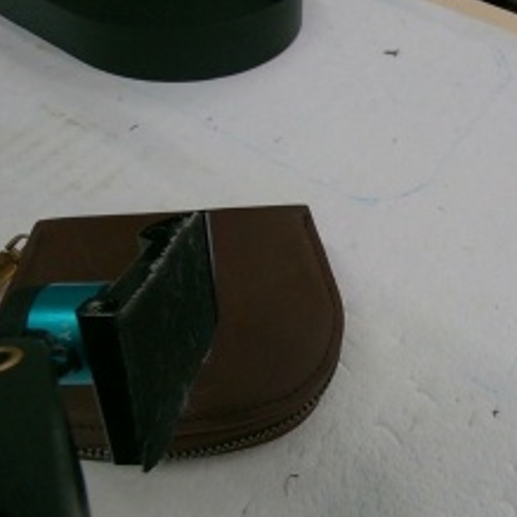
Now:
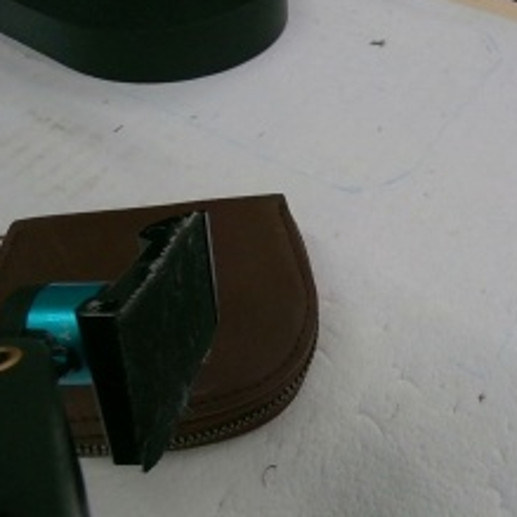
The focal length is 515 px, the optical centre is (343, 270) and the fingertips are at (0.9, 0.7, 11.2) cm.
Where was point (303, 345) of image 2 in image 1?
[330, 358]
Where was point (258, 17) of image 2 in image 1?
[275, 21]
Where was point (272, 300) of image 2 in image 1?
[300, 313]
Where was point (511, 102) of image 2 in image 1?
out of view
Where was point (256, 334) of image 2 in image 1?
[284, 346]
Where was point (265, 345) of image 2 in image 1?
[294, 358]
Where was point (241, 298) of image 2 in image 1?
[269, 310]
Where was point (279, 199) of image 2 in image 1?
[303, 210]
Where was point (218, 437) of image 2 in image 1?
[242, 446]
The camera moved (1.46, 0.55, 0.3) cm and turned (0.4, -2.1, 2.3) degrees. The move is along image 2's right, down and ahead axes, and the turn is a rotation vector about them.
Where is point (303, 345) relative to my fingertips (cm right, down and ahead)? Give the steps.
Match in image 1: (330, 358)
Lens distortion: small
With the camera's turn undone = (330, 358) rotated by (-0.4, 2.1, -2.3) degrees = (352, 362)
Shift in x = 352 - 303 = 49 px
Pixels from centre = 352 - 343 = 9 px
Depth = (focal length × move right - pixels from centre × move ahead) / shift = (515 × 1.46 - 9 × 0.3) / 49 = (751.9 - 2.7) / 49 = 749.2 / 49 = 15.3 cm
Right of the camera = (x - centre x) × depth / focal length = (303 - 343) × 15.3 / 515 = -1.2 cm
Down from the camera = (y - centre y) × depth / focal length = (345 - 270) × 15.3 / 515 = 2.2 cm
From the fingertips = (right, down, depth) - fingertips = (-1.2, 2.2, 15.3) - (0.9, 0.7, 11.2) = (-2.1, 1.5, 4.1) cm
Between the fingers? no
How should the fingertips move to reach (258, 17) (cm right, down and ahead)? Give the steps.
Match in image 1: (275, 21)
Lens distortion: small
With the camera's turn undone = (275, 21) rotated by (-0.4, 2.1, -2.3) degrees = (285, 29)
Shift in x = 285 - 258 = 27 px
Pixels from centre = 285 - 343 = -58 px
Depth = (focal length × move right - pixels from centre × move ahead) / shift = (515 × 1.46 - (-58) × 0.3) / 27 = (751.9 - (-17.4)) / 27 = 769.3 / 27 = 28.5 cm
Right of the camera = (x - centre x) × depth / focal length = (258 - 343) × 28.5 / 515 = -4.7 cm
Down from the camera = (y - centre y) × depth / focal length = (17 - 270) × 28.5 / 515 = -14.0 cm
From the fingertips = (right, down, depth) - fingertips = (-4.7, -14.0, 28.5) - (0.9, 0.7, 11.2) = (-5.6, -14.7, 17.3) cm
Between the fingers? no
